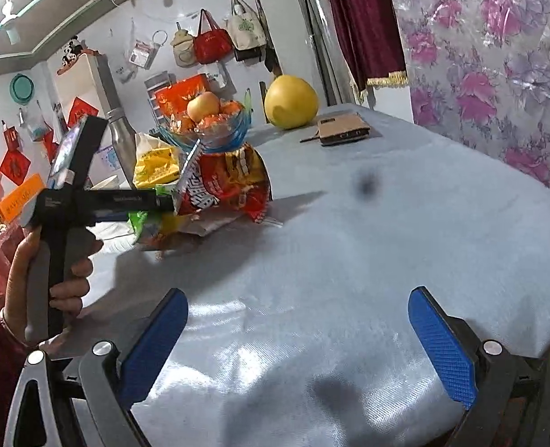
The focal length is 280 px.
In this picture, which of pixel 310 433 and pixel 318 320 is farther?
pixel 318 320

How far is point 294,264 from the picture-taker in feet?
0.684

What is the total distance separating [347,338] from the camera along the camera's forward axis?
139 millimetres

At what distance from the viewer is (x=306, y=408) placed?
11.5cm

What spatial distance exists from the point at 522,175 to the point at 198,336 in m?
0.323

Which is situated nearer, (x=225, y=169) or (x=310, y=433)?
(x=310, y=433)

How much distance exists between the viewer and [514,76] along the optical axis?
9.98 inches

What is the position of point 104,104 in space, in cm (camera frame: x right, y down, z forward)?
(-162.9, -107.5, 203.5)

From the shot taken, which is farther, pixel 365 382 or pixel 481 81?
pixel 481 81

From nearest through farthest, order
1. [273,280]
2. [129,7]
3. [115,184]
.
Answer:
[273,280] < [115,184] < [129,7]

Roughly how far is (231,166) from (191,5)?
2.618 meters

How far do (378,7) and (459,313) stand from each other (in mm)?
758

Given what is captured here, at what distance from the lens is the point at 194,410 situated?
12.6 cm

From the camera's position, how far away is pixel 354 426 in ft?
0.331

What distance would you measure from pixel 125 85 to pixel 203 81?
0.968 metres

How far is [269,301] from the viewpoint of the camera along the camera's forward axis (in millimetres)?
183

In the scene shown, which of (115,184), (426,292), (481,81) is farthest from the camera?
(115,184)

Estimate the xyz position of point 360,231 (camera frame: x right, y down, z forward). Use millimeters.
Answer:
(69, 7, 216)

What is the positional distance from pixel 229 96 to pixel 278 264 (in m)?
2.482

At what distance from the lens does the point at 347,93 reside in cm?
219.8

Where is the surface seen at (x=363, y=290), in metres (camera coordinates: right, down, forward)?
(0.055, 0.043, 0.164)

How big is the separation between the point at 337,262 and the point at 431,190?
0.122 m

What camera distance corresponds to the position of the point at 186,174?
10.10 inches
